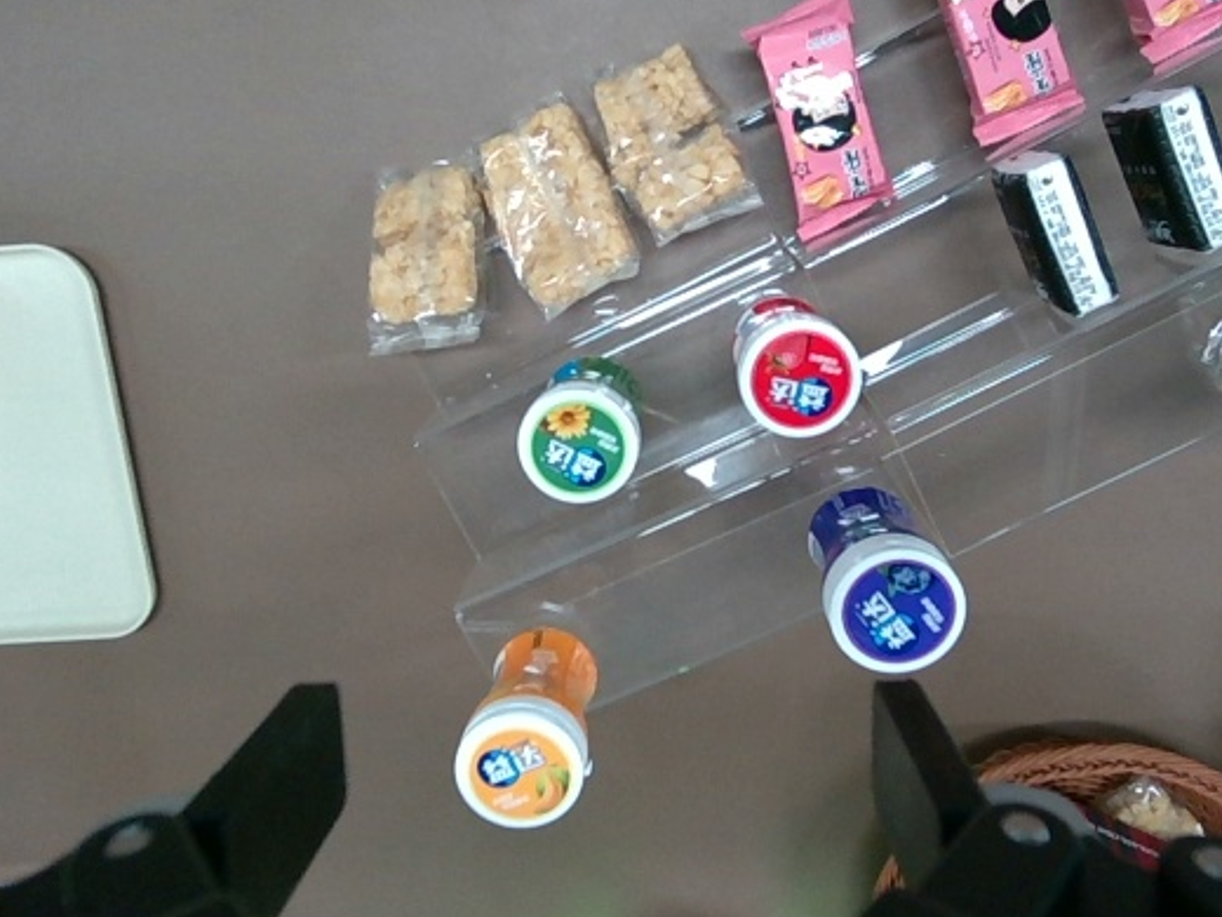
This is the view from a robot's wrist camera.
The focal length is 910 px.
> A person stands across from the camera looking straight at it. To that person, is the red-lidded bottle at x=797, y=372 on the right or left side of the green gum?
left
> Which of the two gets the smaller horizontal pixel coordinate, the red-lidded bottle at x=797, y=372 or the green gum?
the green gum
